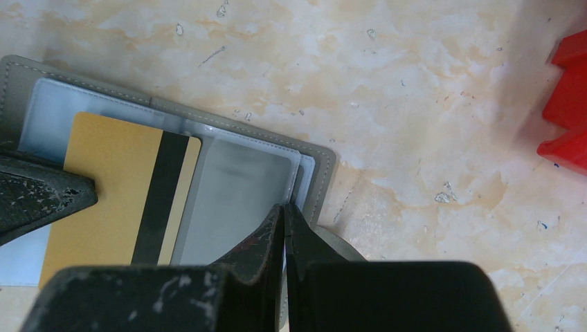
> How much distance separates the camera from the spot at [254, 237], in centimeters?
9.9 cm.
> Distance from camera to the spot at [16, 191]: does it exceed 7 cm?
Yes.
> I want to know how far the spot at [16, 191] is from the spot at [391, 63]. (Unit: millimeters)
176 mm.
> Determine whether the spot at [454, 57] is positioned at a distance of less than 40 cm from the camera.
Yes.
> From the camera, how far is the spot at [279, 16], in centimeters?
15.6 cm.
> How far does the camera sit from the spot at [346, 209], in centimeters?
16.4 cm.
